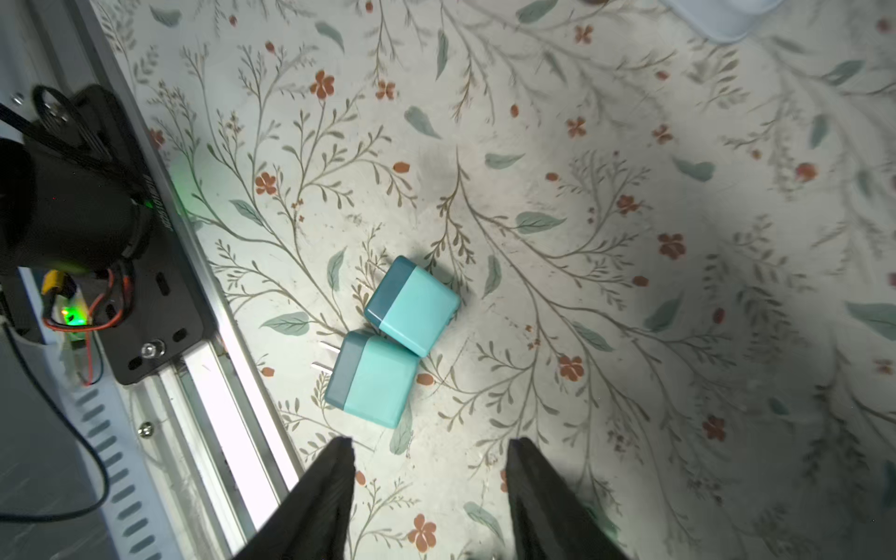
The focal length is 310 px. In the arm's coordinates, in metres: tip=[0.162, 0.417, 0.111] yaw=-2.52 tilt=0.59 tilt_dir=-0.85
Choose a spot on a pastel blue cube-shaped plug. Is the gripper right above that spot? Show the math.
Pastel blue cube-shaped plug: pixel (412, 306)
Spot straight below the gripper: (449, 383)
Error right in the image ≈ -0.021 m
Error up in the image ≈ 0.045 m
Image right, in the arm's axes = (cos(yaw), sin(yaw)) = (cos(-2.52), sin(-2.52)) = (-0.813, -0.582)
Image up, in the arm's axes = (-sin(yaw), cos(yaw)) = (0.582, -0.813)
Move = error right × image right + error up × image up = -0.021 × (-0.813, -0.582) + 0.045 × (0.582, -0.813) = (0.043, -0.024) m
Goal = tip + move = (0.162, 0.417) + (0.043, -0.024) = (0.205, 0.393) m
Length of the move = √(0.043² + (-0.024)²) = 0.049 m
Lined up (within 0.02 m)? 0.049 ≥ 0.02, so no
